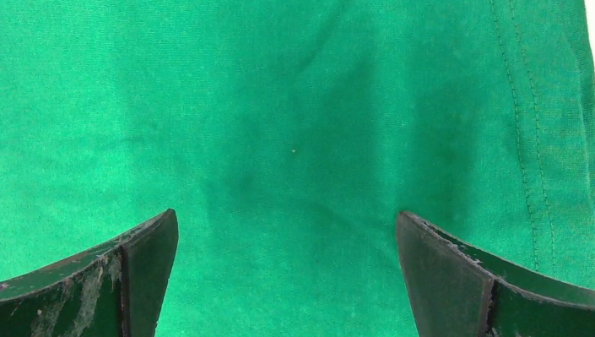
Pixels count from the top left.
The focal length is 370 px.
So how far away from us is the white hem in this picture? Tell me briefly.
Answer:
This photo doesn't show any white hem.
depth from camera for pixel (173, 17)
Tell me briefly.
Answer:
166 mm from the camera.
